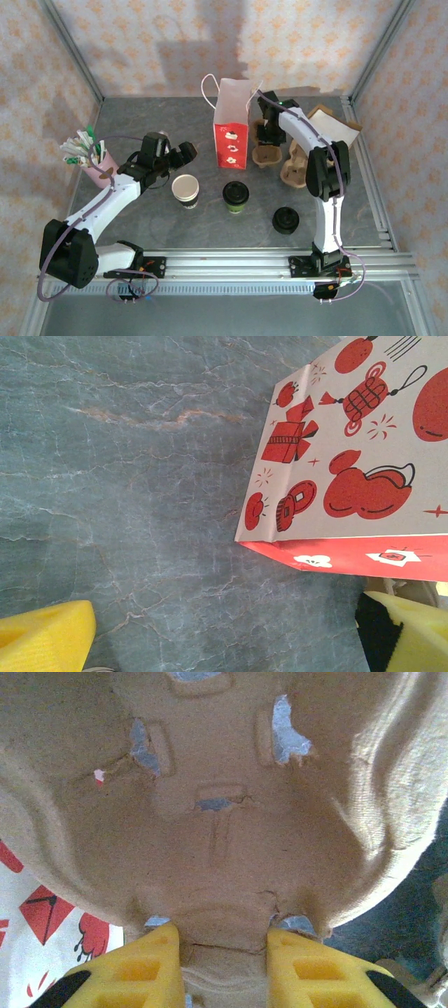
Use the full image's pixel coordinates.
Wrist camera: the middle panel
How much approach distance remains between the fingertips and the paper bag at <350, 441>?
~0.152 metres
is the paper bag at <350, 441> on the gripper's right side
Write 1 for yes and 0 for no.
1
